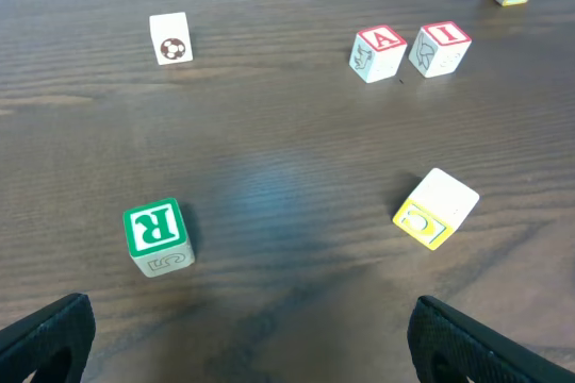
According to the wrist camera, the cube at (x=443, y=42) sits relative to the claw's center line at 2.3in up.
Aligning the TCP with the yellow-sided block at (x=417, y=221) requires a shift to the right.
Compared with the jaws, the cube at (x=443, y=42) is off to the right.
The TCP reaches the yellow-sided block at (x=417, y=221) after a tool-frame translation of 3.9in right, 1.2in down and 4.0in forward.
